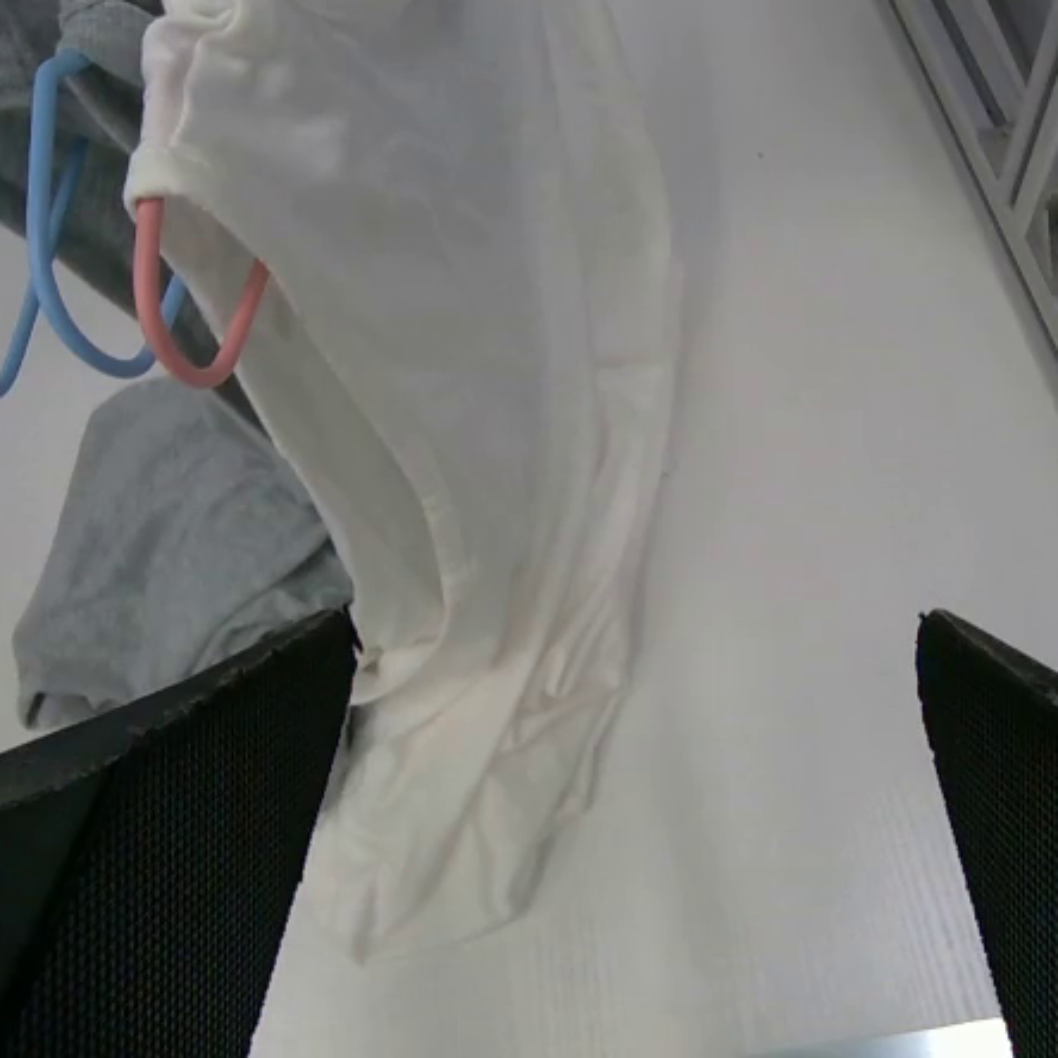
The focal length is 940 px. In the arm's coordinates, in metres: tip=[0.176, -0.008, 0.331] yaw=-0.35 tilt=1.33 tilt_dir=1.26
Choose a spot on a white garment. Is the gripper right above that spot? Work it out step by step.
White garment: at (420, 139)
Spot straight below the gripper: (726, 836)
Gap right in the image ≈ -0.073 m
Gap up in the image ≈ 0.173 m
Image right, in the arm's axes = (cos(yaw), sin(yaw)) = (cos(-0.35), sin(-0.35)) = (0.939, -0.343)
Image up, in the arm's axes = (-sin(yaw), cos(yaw)) = (0.343, 0.939)
Move = gap right × image right + gap up × image up = -0.073 × (0.939, -0.343) + 0.173 × (0.343, 0.939) = (-0.009, 0.187) m
Goal = tip + move = (0.176, -0.008) + (-0.009, 0.187) = (0.167, 0.179) m
Distance to move = √((-0.009)² + 0.187²) = 0.187 m
Lined up (within 0.02 m)? 0.187 ≥ 0.02, so no
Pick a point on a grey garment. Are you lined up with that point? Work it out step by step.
Grey garment: at (191, 546)
Spot straight below the gripper: (726, 836)
Gap right in the image ≈ -0.279 m
Gap up in the image ≈ 0.146 m
Image right, in the arm's axes = (cos(yaw), sin(yaw)) = (cos(-0.35), sin(-0.35)) = (0.939, -0.343)
Image up, in the arm's axes = (-sin(yaw), cos(yaw)) = (0.343, 0.939)
Move = gap right × image right + gap up × image up = -0.279 × (0.939, -0.343) + 0.146 × (0.343, 0.939) = (-0.212, 0.233) m
Goal = tip + move = (0.176, -0.008) + (-0.212, 0.233) = (-0.036, 0.225) m
Distance to move = √((-0.212)² + 0.233²) = 0.315 m
Lined up (within 0.02 m)? 0.315 ≥ 0.02, so no
